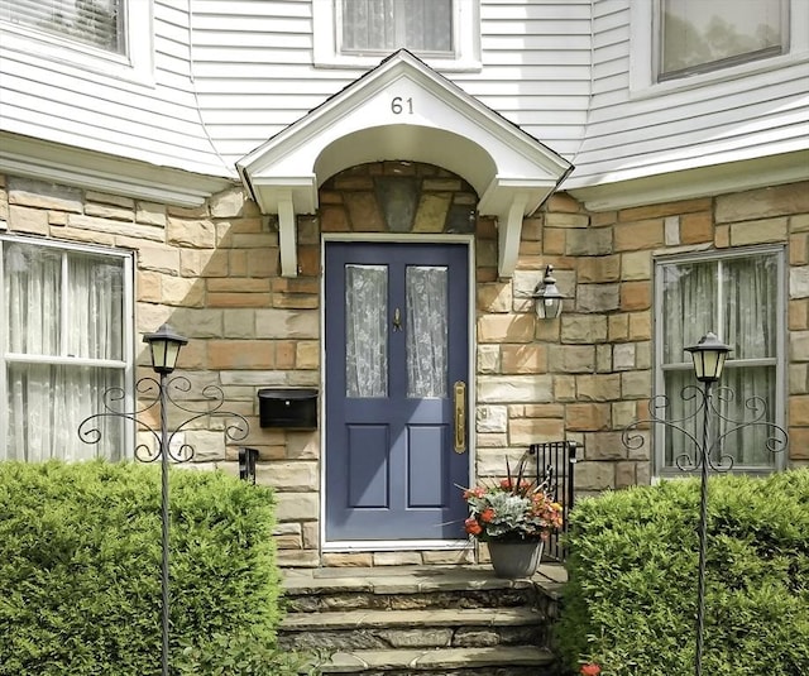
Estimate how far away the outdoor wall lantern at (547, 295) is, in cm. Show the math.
Opposite edges: (551, 265), (541, 319)
Actual span ≈ 37.9 cm
Apparent span = √((551 - 541)² + (319 - 265)²) = 55 px
Focal length ≈ 860 px
Depth = focal length × actual span / apparent span = 860 × 37.9 / 55 = 592.6 cm
